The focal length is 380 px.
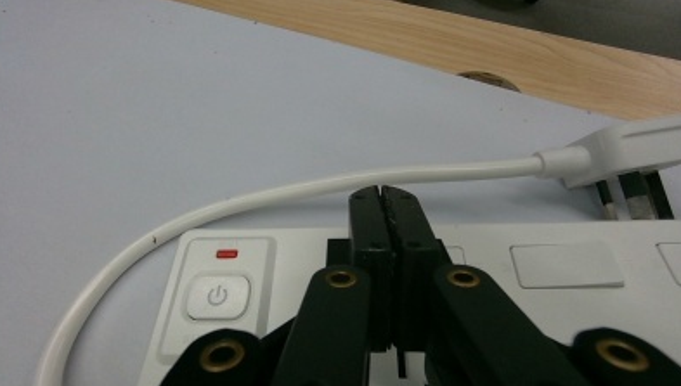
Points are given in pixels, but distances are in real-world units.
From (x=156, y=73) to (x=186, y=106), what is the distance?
0.039m

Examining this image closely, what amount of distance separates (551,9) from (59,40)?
1.602 meters

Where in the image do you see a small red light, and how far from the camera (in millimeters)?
(224,253), 118 millimeters

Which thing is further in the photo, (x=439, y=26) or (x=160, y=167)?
(x=439, y=26)

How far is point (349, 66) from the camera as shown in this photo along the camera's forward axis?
0.214 m

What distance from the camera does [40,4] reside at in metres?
0.280

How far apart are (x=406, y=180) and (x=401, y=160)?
0.030 meters

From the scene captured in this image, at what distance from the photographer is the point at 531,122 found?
18.0cm

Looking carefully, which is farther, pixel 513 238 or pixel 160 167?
pixel 160 167

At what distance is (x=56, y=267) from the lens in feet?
0.487

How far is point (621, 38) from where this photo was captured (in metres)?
1.255

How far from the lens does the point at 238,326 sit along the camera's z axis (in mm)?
104

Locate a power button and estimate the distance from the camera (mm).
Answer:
(217, 296), 110 mm

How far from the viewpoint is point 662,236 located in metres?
0.113

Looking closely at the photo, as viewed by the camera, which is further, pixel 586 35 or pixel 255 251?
pixel 586 35

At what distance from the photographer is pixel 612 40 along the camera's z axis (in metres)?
1.253

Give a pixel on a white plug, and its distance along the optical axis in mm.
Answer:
(631, 151), 125 mm

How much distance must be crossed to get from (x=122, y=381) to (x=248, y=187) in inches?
3.26

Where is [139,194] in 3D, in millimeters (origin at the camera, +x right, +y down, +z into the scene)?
(-89, 1, 168)

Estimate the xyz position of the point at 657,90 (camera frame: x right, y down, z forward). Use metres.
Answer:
(0.188, -0.060, 0.217)

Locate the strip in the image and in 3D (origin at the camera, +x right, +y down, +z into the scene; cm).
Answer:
(555,269), at (6.3, 2.2, 10.9)
